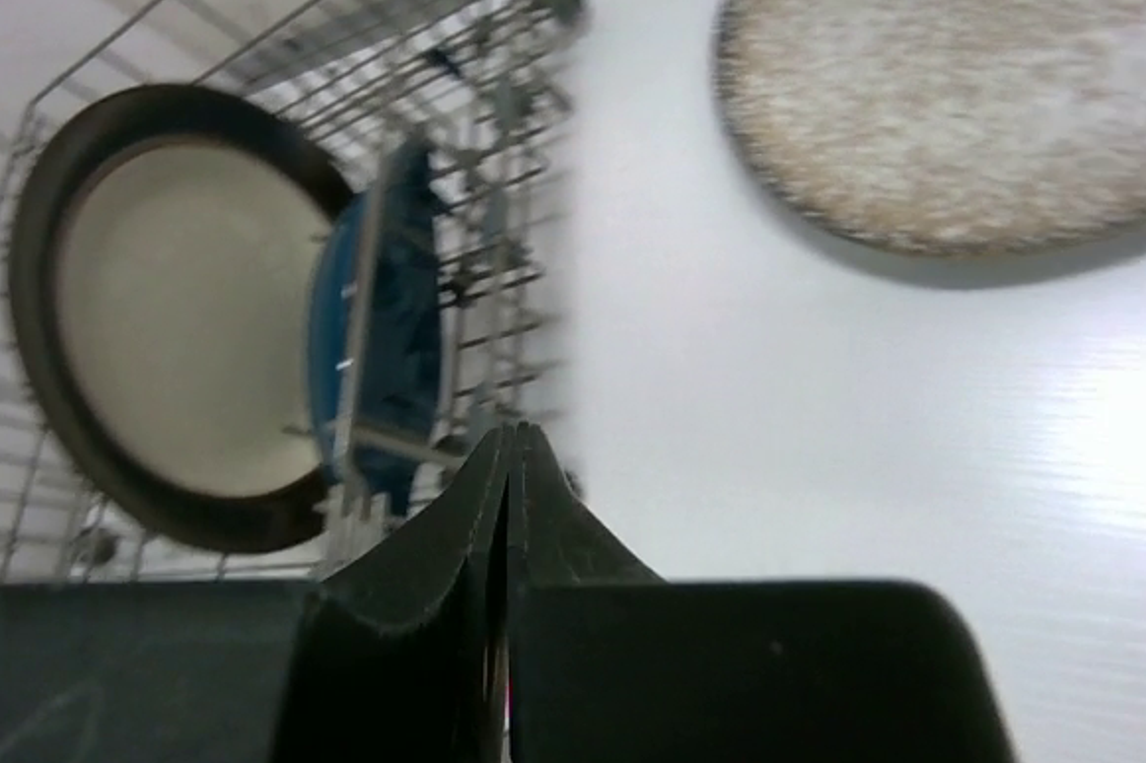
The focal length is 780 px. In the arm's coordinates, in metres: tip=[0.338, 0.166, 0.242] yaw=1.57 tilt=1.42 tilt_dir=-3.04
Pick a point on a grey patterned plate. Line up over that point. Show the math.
Grey patterned plate: at (945, 34)
Spot straight below the gripper: (863, 613)
Offset right in the image ≈ 0.095 m
Offset up in the image ≈ 0.243 m
Image right, in the arm's axes = (cos(yaw), sin(yaw)) = (cos(1.57), sin(1.57)) = (0.001, 1.000)
Image up, in the arm's axes = (-sin(yaw), cos(yaw)) = (-1.000, 0.001)
Move = offset right × image right + offset up × image up = 0.095 × (0.001, 1.000) + 0.243 × (-1.000, 0.001) = (-0.243, 0.095) m
Goal = tip + move = (0.338, 0.166) + (-0.243, 0.095) = (0.095, 0.261) m
Distance to move = √((-0.243)² + 0.095²) = 0.261 m
Lined up to begin with (within 0.02 m)? 0.261 ≥ 0.02, so no
